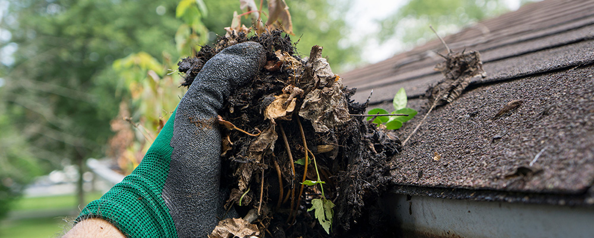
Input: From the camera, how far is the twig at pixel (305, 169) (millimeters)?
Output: 280 mm
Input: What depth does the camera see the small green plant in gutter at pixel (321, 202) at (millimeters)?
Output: 281 mm
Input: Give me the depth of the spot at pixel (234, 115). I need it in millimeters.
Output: 302 mm
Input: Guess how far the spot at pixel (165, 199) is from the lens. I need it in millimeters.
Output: 278 mm
